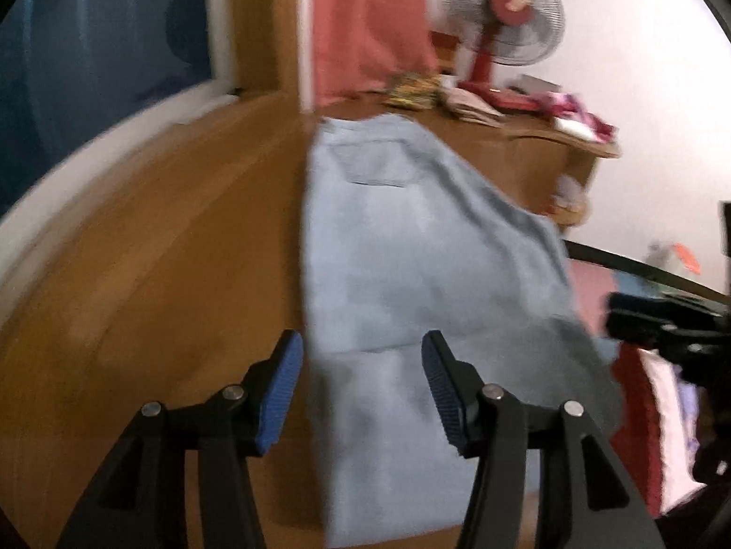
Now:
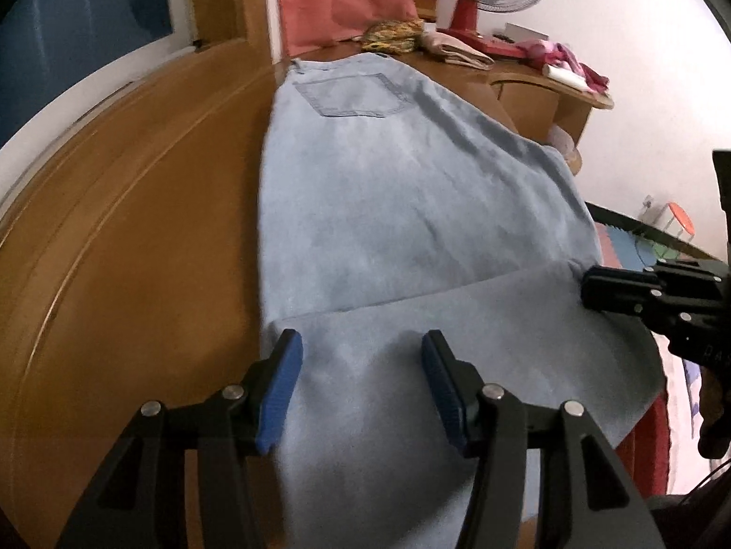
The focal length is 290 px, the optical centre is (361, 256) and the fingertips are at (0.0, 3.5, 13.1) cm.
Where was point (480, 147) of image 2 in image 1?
[484, 218]
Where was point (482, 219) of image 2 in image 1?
[481, 283]
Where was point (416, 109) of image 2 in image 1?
[432, 178]
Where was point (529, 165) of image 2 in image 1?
[523, 235]
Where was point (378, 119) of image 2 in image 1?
[398, 188]
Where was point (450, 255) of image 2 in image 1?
[454, 313]
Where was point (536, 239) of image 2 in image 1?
[523, 301]
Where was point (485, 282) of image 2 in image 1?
[481, 334]
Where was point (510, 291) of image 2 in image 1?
[501, 341]
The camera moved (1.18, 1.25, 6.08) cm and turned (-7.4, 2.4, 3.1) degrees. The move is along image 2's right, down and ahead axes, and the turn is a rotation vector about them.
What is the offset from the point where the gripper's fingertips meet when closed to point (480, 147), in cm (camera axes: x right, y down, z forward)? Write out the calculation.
In image 1: (484, 218)
Lens distortion: too large to triangulate
Estimated depth ~ 22.1 cm
Right of the camera ~ 10.2 cm
Down from the camera ~ -9.4 cm
From the fingertips = (right, down, depth) - fingertips = (10.2, -9.4, 22.1) - (0.0, 3.5, 13.1) = (10.2, -12.9, 9.0) cm
Between the fingers? no
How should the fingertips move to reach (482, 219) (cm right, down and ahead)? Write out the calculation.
In image 1: (481, 283)
Lens distortion: too large to triangulate
Estimated depth ~ 17.6 cm
Right of the camera ~ 7.9 cm
Down from the camera ~ -2.4 cm
From the fingertips = (right, down, depth) - fingertips = (7.9, -2.4, 17.6) - (0.0, 3.5, 13.1) = (7.9, -5.9, 4.5) cm
Between the fingers? no
